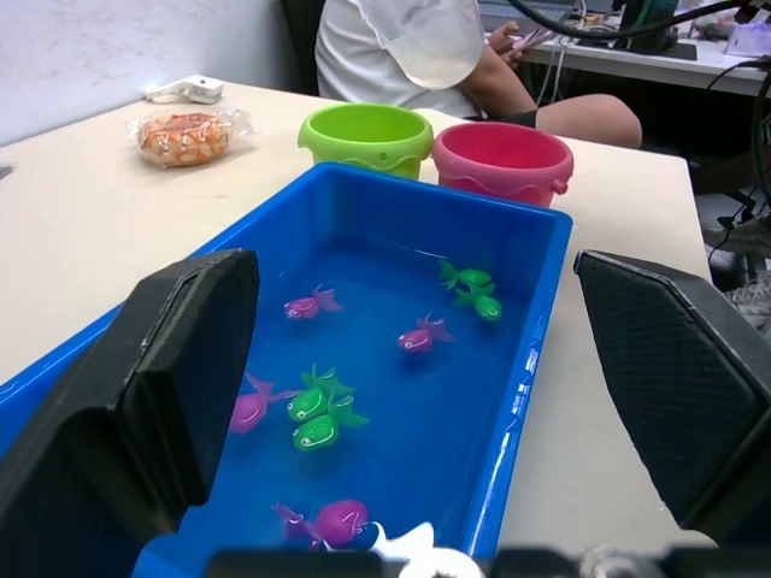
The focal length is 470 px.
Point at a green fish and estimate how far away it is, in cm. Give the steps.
Pixel: (488, 306)
Edge pixels: (454, 302), (499, 302)
Apparent span = 499 − 454 = 45 px
Actual span ≈ 3.2 cm
Depth = focal length × actual span / apparent span = 470 × 3.2 / 45 = 33.4 cm
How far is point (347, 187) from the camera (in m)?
0.362
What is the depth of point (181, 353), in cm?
6.1
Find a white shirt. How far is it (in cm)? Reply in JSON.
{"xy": [357, 69], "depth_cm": 91.8}
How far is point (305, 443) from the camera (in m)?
0.233
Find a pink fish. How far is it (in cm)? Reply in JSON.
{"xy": [416, 342], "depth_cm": 29.9}
